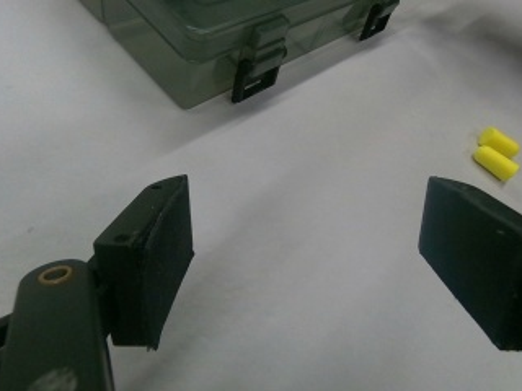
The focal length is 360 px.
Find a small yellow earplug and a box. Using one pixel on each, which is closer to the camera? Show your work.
Small yellow earplug: at (493, 160), depth ≈ 21.1 cm
Box: at (211, 46), depth ≈ 13.8 cm
Depths: 13.8 < 21.1
Closer to the camera: box
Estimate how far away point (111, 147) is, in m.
0.15
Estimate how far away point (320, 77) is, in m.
0.21
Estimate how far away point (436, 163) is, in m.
0.21
